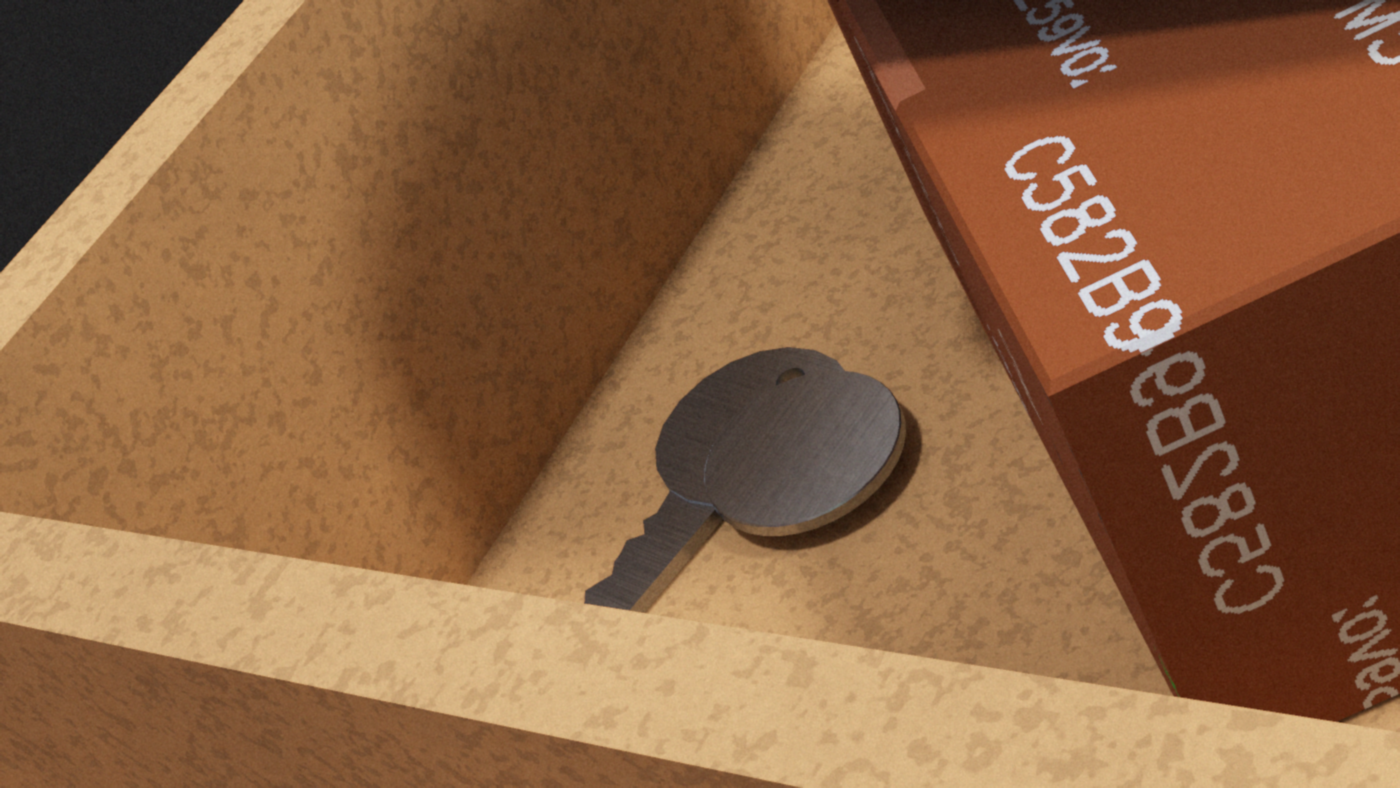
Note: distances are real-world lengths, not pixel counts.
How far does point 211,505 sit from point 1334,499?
124 millimetres

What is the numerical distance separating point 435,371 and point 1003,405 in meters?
0.071

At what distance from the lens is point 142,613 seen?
17.9cm

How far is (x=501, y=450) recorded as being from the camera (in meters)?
0.284

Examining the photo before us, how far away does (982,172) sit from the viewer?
0.665 ft

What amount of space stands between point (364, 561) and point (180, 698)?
85mm

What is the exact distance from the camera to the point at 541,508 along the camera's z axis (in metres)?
0.285

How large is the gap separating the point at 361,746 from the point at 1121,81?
0.309ft

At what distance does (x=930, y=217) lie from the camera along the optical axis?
0.273 m

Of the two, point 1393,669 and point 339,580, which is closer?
point 339,580

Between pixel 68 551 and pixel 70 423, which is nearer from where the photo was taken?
pixel 68 551

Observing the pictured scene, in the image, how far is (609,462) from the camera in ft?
0.937

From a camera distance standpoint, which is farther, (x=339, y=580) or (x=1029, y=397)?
(x=1029, y=397)

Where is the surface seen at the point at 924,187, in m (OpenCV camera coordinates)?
(0.025, -0.023, 0.240)

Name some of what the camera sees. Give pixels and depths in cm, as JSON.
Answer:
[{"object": "coin", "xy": [805, 453], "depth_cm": 26.3}]

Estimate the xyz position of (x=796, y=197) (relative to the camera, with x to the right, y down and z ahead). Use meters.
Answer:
(0.014, -0.028, 0.311)

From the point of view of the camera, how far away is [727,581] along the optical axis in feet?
0.854

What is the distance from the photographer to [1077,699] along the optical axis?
0.133 metres
